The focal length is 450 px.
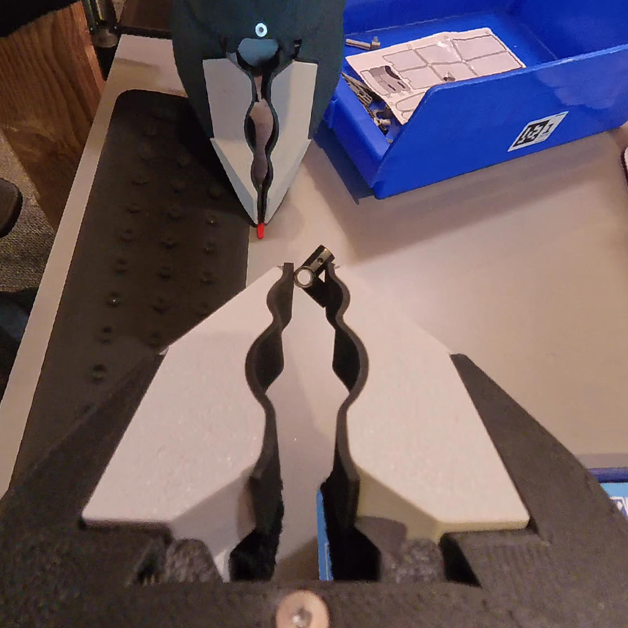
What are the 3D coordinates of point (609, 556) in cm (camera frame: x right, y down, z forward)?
(3.9, 3.2, 6.0)

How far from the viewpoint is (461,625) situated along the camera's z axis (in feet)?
0.162

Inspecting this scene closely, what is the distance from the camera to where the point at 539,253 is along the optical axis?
332mm

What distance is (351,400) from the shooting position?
84mm

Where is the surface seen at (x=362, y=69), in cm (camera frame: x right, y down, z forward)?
(4.2, -21.3, 38.8)

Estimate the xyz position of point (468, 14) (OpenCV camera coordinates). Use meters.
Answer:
(0.160, -0.309, 0.461)

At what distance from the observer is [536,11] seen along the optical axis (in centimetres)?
45.0

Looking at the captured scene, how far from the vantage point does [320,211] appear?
323 mm

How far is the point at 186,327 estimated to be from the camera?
246mm

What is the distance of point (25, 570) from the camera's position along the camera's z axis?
2.24 inches

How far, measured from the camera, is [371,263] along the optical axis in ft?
1.012

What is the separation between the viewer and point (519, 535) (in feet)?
0.206
